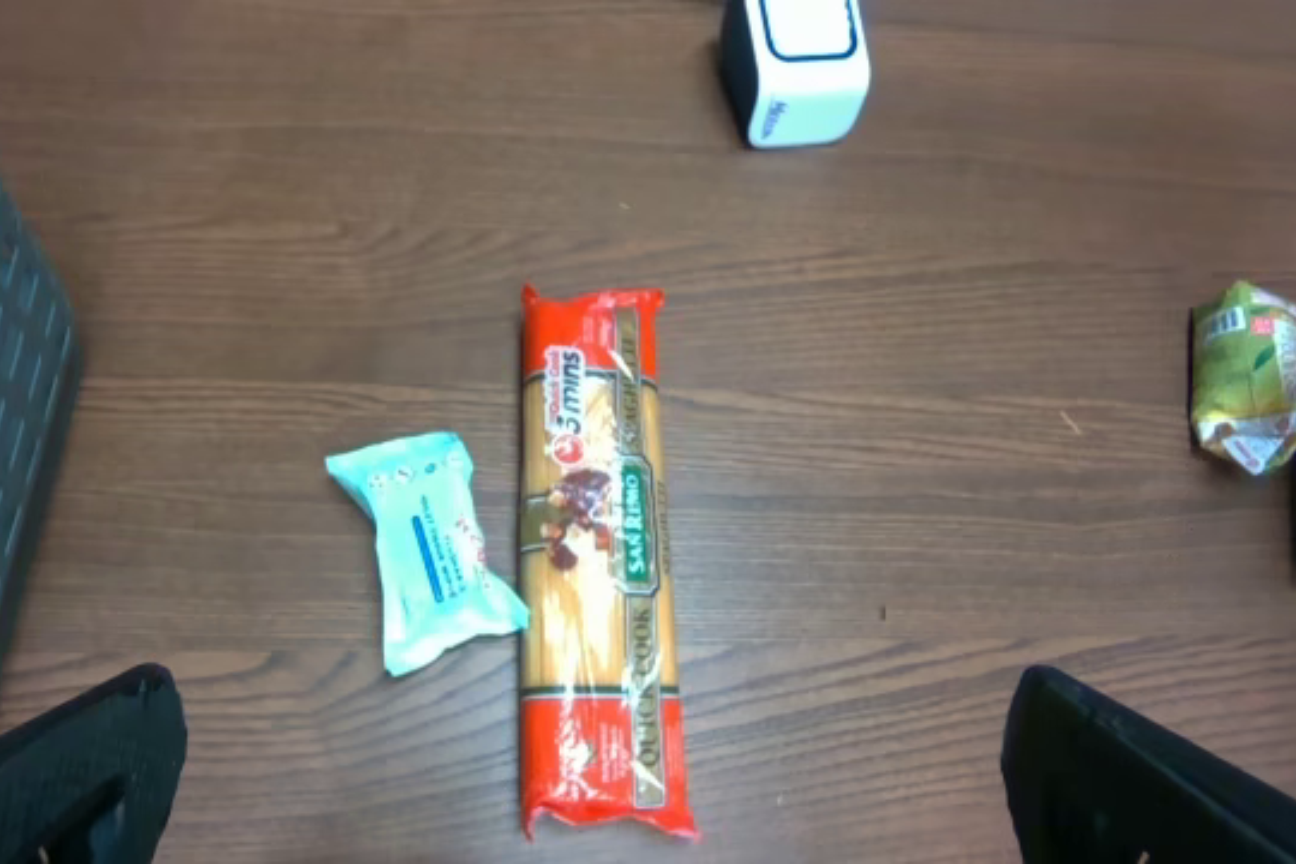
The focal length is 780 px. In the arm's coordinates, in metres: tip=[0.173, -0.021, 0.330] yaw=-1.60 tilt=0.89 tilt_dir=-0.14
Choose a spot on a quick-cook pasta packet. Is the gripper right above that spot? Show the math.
Quick-cook pasta packet: at (603, 733)
Going straight down, the gripper lands at: (483, 771)
Error right in the image ≈ 0.057 m
Error up in the image ≈ 0.018 m
Image right, in the arm's axes = (cos(yaw), sin(yaw)) = (cos(-1.60), sin(-1.60)) = (-0.029, -1.000)
Image up, in the arm's axes = (-sin(yaw), cos(yaw)) = (1.000, -0.029)
Move = error right · image right + error up · image up = 0.057 · (-0.029, -1.000) + 0.018 · (1.000, -0.029) = (0.016, -0.058) m
Goal = tip + move = (0.173, -0.021) + (0.016, -0.058) = (0.189, -0.079) m
Length of the move = √(0.016² + (-0.058)²) = 0.060 m
Lined up (within 0.02 m)? 0.060 ≥ 0.02, so no
